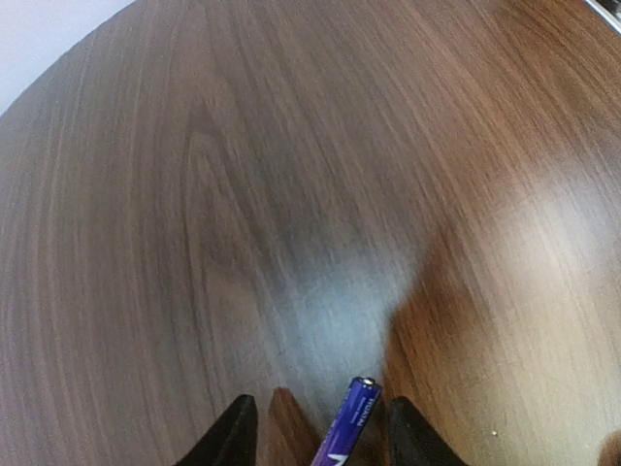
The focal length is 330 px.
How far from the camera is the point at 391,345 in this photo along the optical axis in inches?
4.27

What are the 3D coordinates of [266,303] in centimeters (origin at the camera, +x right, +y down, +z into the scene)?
(-2.0, 2.3, 12.3)

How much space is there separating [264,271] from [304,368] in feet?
0.133

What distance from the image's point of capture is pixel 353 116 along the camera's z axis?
138 millimetres

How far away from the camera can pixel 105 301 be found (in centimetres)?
14.1

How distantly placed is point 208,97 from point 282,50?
5.0 centimetres

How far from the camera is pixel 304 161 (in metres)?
0.137

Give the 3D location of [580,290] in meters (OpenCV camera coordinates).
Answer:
(0.100, 0.018, 0.096)

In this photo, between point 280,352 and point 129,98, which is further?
point 129,98

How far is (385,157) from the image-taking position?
0.129 meters

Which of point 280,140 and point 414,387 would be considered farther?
point 280,140

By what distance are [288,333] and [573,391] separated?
0.368 ft

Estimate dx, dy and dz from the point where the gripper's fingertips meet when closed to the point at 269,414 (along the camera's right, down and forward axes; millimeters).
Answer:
(-20, 11, 17)

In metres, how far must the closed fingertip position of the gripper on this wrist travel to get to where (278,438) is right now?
0.029

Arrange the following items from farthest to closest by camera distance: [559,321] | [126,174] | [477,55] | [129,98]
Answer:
[129,98] → [126,174] → [477,55] → [559,321]

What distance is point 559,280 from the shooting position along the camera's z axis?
0.100m

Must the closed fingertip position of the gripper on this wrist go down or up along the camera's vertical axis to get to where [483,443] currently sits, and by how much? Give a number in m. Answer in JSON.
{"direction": "down", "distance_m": 0.018}

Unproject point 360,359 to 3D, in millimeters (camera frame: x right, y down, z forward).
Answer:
(15, 41, 109)

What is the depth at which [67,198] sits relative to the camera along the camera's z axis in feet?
0.567

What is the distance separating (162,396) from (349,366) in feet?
0.273

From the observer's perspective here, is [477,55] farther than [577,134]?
Yes

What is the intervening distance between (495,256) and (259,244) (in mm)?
92

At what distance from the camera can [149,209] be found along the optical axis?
0.492ft

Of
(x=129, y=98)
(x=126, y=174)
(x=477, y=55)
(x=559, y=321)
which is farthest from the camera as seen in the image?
(x=129, y=98)

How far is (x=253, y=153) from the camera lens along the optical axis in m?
0.144

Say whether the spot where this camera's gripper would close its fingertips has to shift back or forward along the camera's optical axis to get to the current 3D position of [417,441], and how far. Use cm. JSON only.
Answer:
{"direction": "back", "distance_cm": 2.8}

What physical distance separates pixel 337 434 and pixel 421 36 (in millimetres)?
188
